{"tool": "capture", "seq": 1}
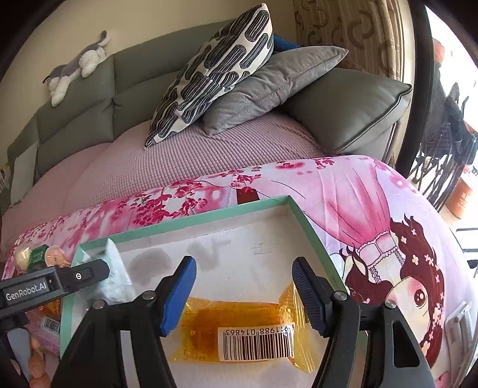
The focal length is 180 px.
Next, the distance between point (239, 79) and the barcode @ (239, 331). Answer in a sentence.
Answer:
The distance is about 42.8 cm.
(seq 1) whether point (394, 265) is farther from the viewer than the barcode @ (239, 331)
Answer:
yes
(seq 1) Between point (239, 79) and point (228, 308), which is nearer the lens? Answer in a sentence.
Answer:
That would be point (228, 308).
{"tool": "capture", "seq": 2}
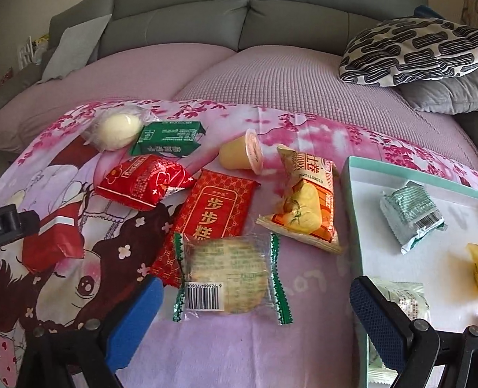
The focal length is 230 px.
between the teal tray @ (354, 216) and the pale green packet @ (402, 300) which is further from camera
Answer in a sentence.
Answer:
The farther one is the teal tray.
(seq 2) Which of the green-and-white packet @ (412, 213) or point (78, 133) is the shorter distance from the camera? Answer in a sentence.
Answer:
The green-and-white packet @ (412, 213) is in front.
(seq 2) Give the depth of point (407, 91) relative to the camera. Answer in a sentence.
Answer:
The depth is 36.8 cm.
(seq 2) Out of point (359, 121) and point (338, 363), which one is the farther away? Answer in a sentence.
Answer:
The more distant is point (359, 121).
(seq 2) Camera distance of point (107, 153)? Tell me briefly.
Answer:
Close to 25.0 cm.
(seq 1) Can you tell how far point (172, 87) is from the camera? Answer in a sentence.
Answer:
It's 34.6 cm away.
